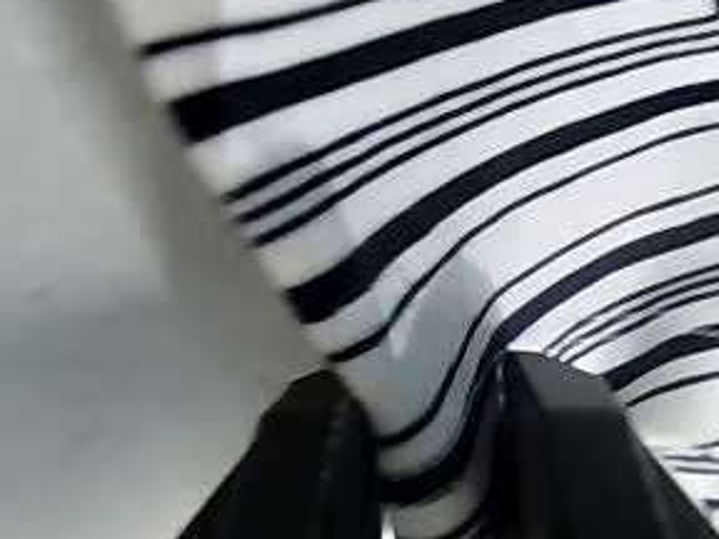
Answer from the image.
Straight-line distance, point (592, 163) to point (330, 173)? (in m) -> Around 0.039 meters.
Along the viewing direction, how far away is point (662, 185)? (in m) -> Around 0.108 meters.
which is deeper point (592, 163) or point (330, 502) -> Point (592, 163).
